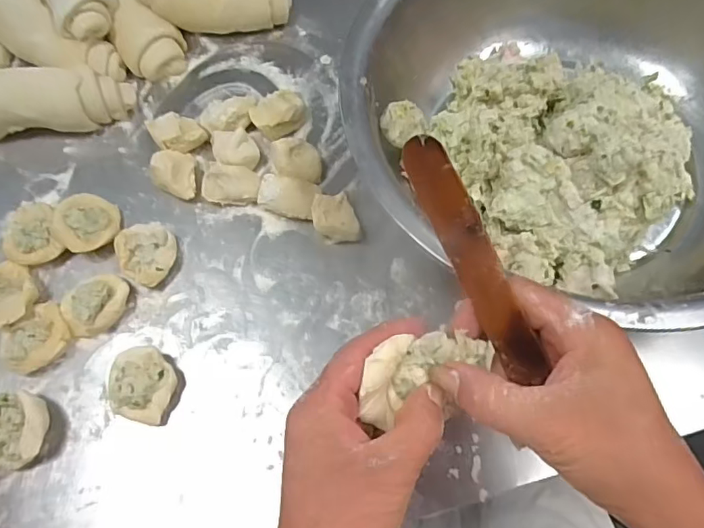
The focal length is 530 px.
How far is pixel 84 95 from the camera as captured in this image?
0.485 m

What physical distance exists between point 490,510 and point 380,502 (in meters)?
0.367

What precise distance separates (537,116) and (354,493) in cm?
35.9

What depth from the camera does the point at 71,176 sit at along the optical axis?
0.497 m

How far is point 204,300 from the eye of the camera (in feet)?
1.494

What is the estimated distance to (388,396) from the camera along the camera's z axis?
29.3 cm

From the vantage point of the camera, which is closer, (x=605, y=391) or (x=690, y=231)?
(x=605, y=391)

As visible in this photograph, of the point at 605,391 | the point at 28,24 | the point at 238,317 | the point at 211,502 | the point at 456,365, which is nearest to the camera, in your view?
the point at 605,391

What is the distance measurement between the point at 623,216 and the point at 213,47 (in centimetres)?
42.9

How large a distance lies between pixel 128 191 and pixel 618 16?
0.495 metres

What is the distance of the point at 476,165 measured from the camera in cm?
45.1

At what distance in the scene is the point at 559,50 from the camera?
53.1 centimetres

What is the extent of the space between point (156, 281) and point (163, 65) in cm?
22.5

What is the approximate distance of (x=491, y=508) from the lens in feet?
1.823

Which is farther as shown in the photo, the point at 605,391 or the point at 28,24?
the point at 28,24

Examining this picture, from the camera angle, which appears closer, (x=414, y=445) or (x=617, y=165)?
(x=414, y=445)

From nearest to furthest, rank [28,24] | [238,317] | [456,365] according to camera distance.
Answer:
[456,365]
[238,317]
[28,24]

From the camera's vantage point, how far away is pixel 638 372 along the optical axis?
0.833 ft

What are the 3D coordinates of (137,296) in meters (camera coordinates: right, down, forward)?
(-0.185, 0.028, 0.453)

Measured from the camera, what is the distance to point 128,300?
1.472ft

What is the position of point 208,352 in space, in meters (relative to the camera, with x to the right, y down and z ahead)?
(-0.119, 0.074, 0.437)

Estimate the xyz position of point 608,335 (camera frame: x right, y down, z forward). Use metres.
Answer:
(0.125, 0.035, 0.257)

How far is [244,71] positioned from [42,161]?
0.701 feet
